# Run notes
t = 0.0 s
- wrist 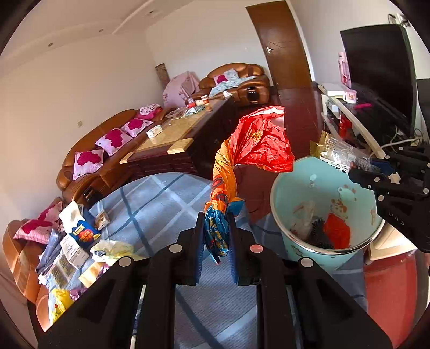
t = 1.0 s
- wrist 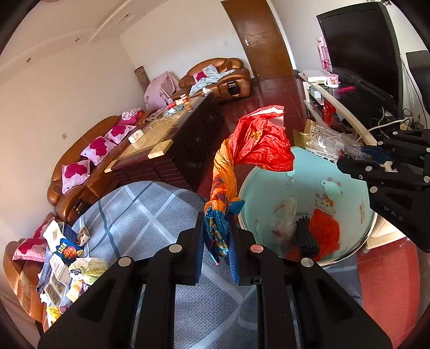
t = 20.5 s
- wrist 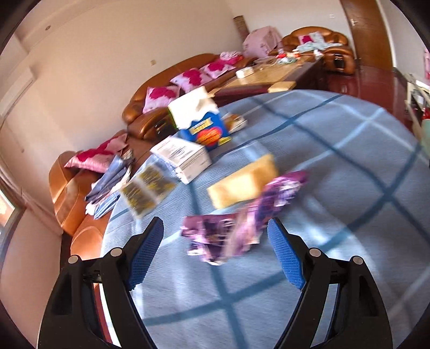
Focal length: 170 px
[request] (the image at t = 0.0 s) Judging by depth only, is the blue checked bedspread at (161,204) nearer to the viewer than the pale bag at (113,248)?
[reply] no
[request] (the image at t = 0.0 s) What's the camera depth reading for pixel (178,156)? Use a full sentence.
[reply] The camera is separated from pixel (178,156) by 107.5 centimeters.
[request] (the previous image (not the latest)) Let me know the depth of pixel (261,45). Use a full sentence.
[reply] Seen from the camera, pixel (261,45) lies at a depth of 255.9 centimeters.
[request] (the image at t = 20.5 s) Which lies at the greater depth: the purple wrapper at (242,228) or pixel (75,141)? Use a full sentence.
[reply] Of the purple wrapper at (242,228) and pixel (75,141), the more distant from the viewpoint is pixel (75,141).
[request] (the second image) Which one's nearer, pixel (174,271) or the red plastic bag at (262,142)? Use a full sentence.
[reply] Of pixel (174,271) and the red plastic bag at (262,142), the camera is closer to pixel (174,271).
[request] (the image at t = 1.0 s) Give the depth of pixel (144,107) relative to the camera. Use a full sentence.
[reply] Pixel (144,107) sits 332.9 centimeters from the camera.
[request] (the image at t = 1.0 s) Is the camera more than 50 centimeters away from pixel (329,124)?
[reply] yes
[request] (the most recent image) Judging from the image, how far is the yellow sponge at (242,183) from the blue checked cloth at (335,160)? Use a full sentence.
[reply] Going straight from the yellow sponge at (242,183) to the blue checked cloth at (335,160) covers 12.9 centimeters.
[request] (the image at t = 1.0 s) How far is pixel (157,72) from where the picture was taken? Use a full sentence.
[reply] Seen from the camera, pixel (157,72) lies at a depth of 326.7 centimeters.
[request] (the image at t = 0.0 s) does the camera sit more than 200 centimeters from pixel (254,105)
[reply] yes
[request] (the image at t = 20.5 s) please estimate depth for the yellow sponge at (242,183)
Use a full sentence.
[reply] The yellow sponge at (242,183) appears at a camera distance of 18.4 centimeters.
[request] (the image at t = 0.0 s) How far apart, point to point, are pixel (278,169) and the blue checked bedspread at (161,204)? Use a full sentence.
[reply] The direct distance between pixel (278,169) and the blue checked bedspread at (161,204) works out to 25.9 centimeters.
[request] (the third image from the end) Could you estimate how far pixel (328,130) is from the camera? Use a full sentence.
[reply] The camera is separated from pixel (328,130) by 132.3 centimeters.
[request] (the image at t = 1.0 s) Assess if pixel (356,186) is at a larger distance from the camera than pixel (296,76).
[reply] no
